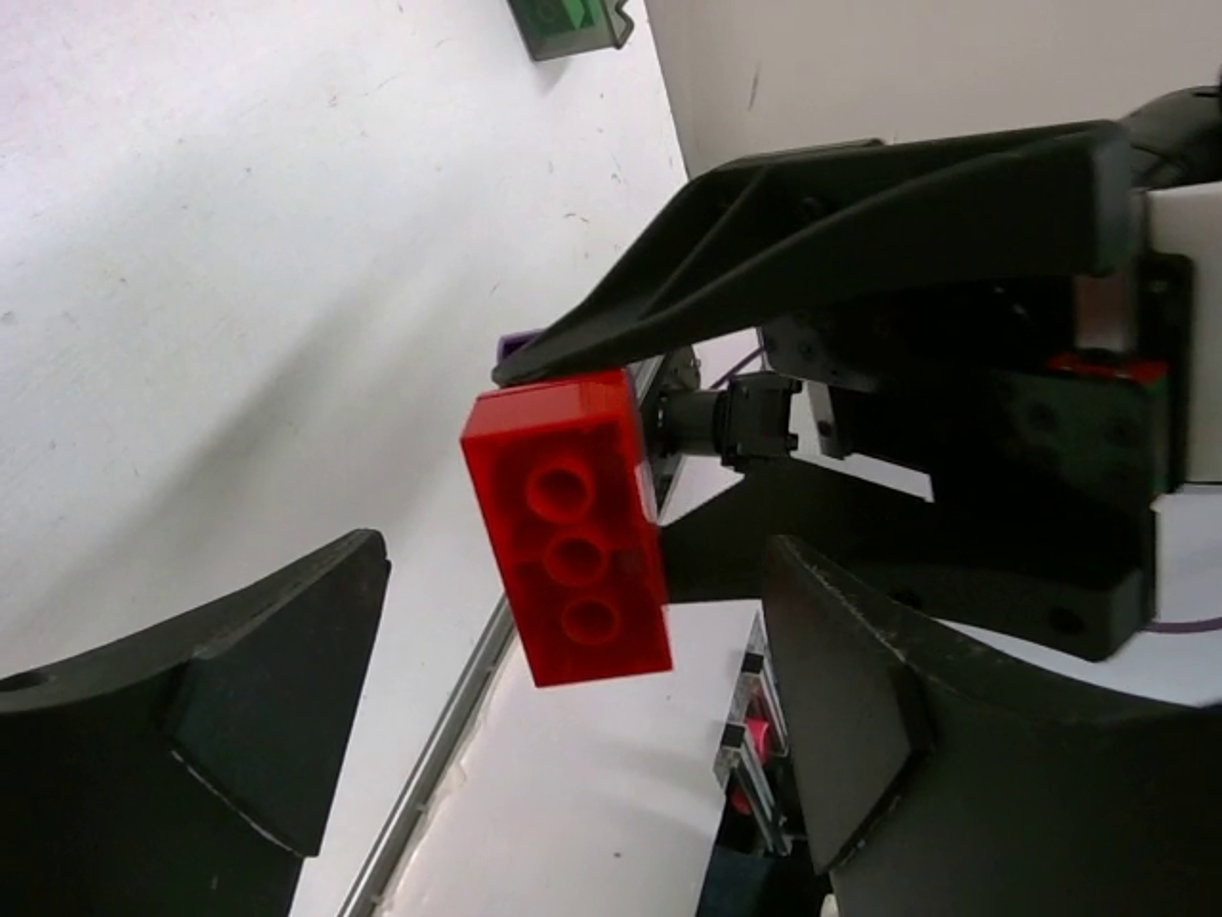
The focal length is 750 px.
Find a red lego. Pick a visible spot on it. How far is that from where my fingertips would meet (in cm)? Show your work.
Where the fingertips would meet: pixel (569, 550), depth: about 14.9 cm
Red lego: pixel (554, 449), depth: about 14.3 cm
Ahead = object depth - fingertip depth = 14.3 - 14.9 = -0.6 cm
Right of the fingertips: about -0.3 cm
Down from the fingertips: about -2.0 cm
Straight-line distance = sqrt(ahead^2 + right^2 + down^2) = sqrt((-0.6)^2 + (-0.3)^2 + (-2.0)^2) = 2.1 cm
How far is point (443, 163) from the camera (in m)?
0.43
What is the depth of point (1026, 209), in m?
0.12
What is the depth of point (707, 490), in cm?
82.9
